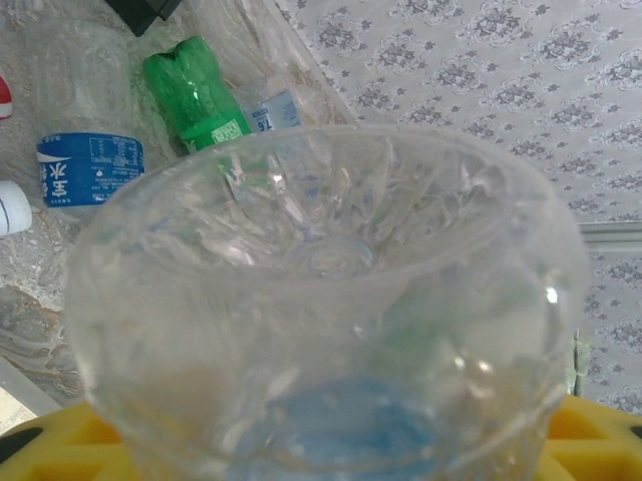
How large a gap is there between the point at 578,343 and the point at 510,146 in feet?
1.104

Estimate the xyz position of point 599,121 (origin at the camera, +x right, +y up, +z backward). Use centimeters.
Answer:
(38.3, 16.7, -54.5)

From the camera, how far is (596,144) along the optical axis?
1.910ft

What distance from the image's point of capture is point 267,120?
39.4 cm

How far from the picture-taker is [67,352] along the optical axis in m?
0.287

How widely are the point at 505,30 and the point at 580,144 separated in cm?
23.7

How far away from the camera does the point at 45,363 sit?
0.275 metres

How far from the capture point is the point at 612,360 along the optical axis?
0.663 meters

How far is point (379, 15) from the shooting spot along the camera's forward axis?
48.9cm

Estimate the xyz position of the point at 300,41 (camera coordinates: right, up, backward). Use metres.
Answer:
(-0.034, 0.268, -0.526)

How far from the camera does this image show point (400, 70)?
0.555 metres

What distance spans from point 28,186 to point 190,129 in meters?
0.127

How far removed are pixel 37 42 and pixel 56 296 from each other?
181 millimetres

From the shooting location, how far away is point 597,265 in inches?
29.25

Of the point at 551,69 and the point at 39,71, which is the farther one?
the point at 551,69

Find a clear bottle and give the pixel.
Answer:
[321, 301]

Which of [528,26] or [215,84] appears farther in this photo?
[528,26]

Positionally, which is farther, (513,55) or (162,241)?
(513,55)
